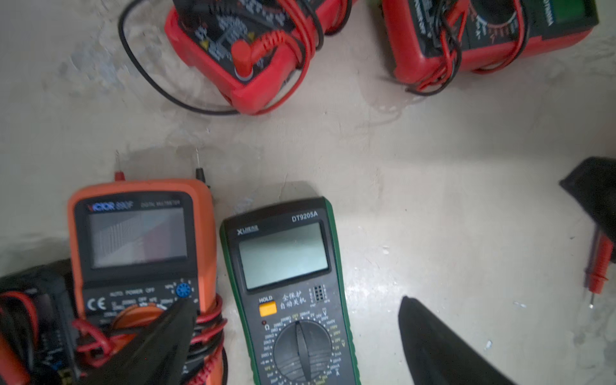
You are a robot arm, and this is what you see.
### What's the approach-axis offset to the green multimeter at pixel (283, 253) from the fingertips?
57 mm forward.

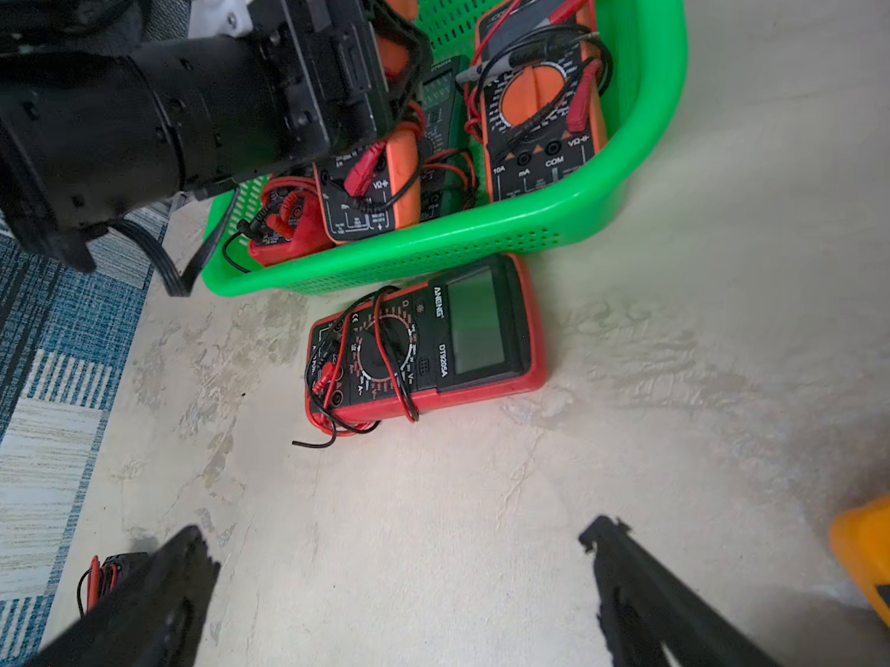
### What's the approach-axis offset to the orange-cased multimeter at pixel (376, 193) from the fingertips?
198 mm forward.

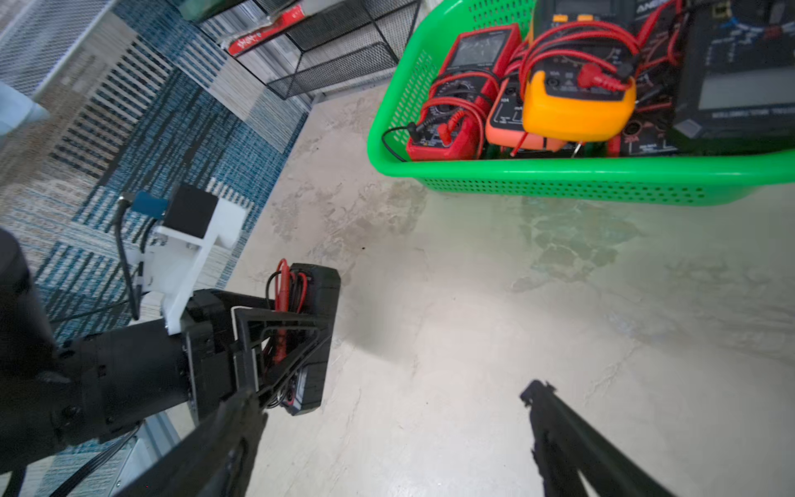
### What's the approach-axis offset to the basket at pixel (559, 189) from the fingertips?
201 mm forward.

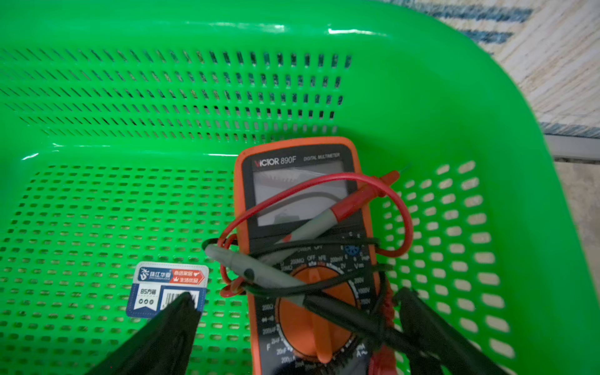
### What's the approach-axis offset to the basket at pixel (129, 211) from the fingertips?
83 mm forward.

